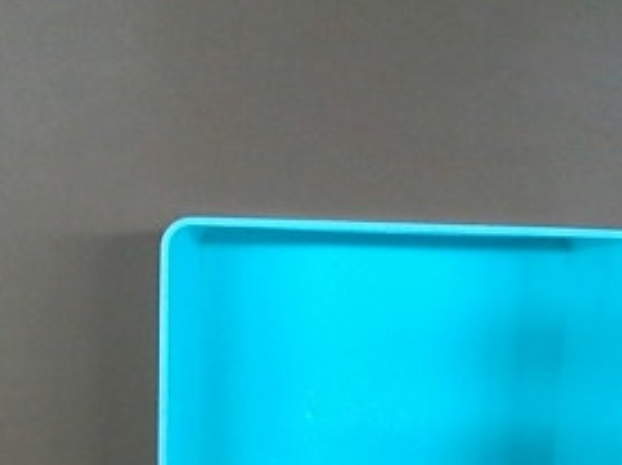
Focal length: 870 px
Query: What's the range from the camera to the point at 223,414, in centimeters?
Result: 52.2 cm
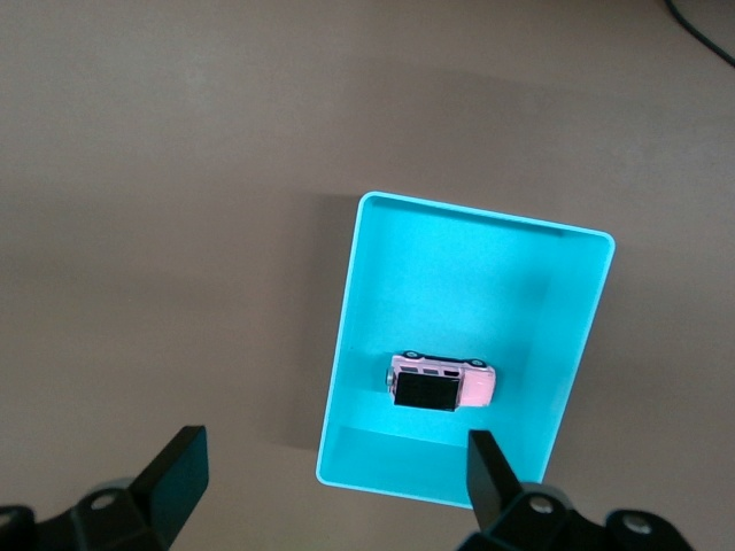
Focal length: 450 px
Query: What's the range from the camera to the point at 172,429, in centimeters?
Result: 59.1 cm
